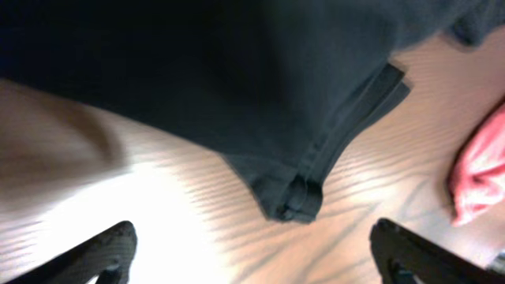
Input: What's the remaining forward stroke to the fabric at (x=477, y=177)?
A: 8 inches
B: 12 inches
Output: A
Input: How far is the navy garment at (x=258, y=76) from the end of the gripper fingers?
A: 2 inches
B: 6 inches
C: 3 inches
Output: C
Input: Where is the fabric at (x=477, y=177) left-right relative to the gripper fingers, and how far?
A: 11 inches right
B: 11 inches left
Output: A
